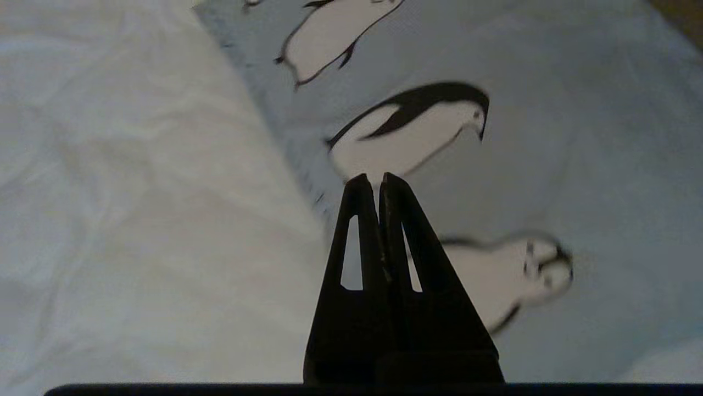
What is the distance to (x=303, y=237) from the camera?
0.40 m

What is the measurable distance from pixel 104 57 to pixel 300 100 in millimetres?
417

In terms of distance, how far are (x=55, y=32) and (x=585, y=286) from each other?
78.8 cm

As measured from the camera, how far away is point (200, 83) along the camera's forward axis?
0.49 m

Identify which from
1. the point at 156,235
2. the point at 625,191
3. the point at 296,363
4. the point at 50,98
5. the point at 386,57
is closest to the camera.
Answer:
the point at 625,191

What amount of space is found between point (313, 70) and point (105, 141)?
1.153ft

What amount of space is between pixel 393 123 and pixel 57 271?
449mm

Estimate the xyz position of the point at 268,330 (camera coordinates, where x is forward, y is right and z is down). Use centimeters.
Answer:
(36.8, -8.7, 13.5)

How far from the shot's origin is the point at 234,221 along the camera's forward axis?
41.6 cm

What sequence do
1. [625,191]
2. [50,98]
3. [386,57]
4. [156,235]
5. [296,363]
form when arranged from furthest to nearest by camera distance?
1. [50,98]
2. [156,235]
3. [296,363]
4. [386,57]
5. [625,191]

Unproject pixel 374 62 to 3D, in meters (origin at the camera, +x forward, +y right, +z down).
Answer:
(0.281, 0.018, -0.109)

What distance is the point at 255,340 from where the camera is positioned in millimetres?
367

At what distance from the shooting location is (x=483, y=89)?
24.4 cm

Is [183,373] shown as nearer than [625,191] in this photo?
No

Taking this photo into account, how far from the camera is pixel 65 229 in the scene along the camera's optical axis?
17.71 inches

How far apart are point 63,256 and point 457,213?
0.48m

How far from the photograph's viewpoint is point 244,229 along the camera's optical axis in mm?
410

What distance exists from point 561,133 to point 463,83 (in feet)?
0.24

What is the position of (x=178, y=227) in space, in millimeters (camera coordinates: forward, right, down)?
(424, -209, 32)

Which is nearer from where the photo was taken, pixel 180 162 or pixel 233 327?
pixel 233 327

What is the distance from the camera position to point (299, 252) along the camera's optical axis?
390 mm

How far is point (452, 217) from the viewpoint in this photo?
0.24 m

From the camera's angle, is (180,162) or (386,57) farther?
(180,162)
